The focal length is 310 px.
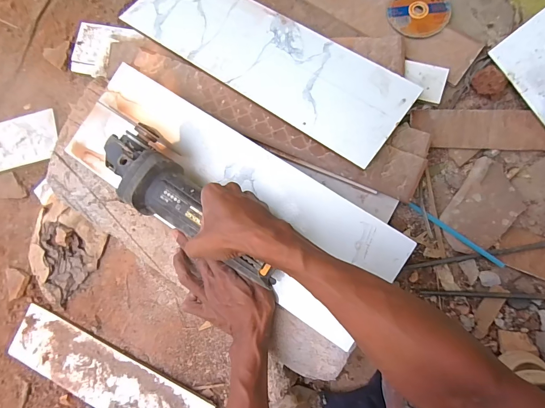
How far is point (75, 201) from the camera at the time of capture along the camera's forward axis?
0.484 metres

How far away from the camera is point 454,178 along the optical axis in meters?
0.498

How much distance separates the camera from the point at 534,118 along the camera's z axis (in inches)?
18.26

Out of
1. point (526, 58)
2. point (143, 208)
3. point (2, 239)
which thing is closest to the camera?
point (143, 208)

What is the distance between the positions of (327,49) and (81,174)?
42.6 centimetres

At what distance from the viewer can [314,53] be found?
1.612ft

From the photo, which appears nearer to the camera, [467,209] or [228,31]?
[467,209]

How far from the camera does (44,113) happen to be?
24.36 inches

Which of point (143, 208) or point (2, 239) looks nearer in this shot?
point (143, 208)

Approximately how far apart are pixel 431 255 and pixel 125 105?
51.7cm

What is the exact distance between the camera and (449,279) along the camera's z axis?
0.471m

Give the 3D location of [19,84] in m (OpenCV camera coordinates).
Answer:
(-0.511, -0.242, 0.656)

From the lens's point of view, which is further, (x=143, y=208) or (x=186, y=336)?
(x=186, y=336)

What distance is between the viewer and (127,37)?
601 millimetres

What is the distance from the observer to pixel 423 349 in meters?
0.243

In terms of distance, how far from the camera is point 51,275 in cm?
57.3

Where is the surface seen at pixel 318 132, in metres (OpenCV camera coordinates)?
(0.068, -0.102, 0.450)

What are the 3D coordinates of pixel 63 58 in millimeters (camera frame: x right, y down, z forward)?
(-405, -282, 629)

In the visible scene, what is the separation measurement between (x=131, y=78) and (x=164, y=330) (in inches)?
16.27

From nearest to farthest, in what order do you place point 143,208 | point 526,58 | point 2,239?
point 143,208
point 526,58
point 2,239

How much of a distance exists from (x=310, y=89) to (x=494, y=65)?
11.19 inches

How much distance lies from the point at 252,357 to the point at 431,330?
0.642ft

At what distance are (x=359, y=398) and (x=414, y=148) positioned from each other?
0.383 m
